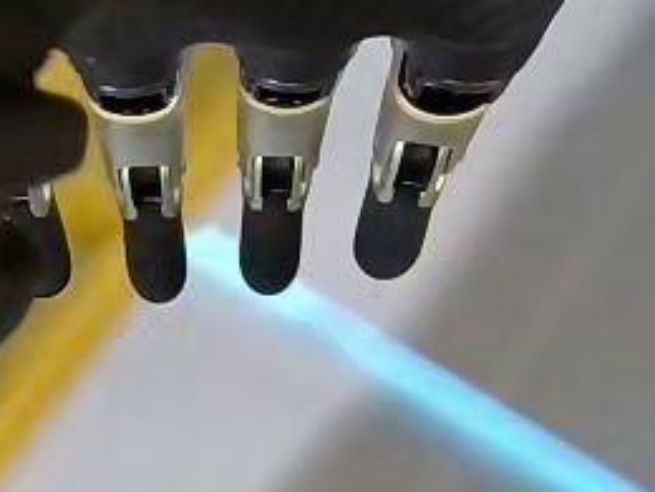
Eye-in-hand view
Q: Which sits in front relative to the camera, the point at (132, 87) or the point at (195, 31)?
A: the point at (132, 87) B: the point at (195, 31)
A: B: the point at (195, 31)
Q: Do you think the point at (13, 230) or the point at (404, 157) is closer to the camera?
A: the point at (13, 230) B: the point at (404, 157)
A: A: the point at (13, 230)
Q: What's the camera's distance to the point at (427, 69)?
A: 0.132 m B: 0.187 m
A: A: 0.132 m
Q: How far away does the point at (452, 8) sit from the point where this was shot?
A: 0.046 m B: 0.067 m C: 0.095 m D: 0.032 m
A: C: 0.095 m
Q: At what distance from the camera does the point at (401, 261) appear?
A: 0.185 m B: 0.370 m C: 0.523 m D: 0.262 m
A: A: 0.185 m
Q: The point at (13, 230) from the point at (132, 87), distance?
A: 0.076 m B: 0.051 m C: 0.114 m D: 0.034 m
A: A: 0.076 m
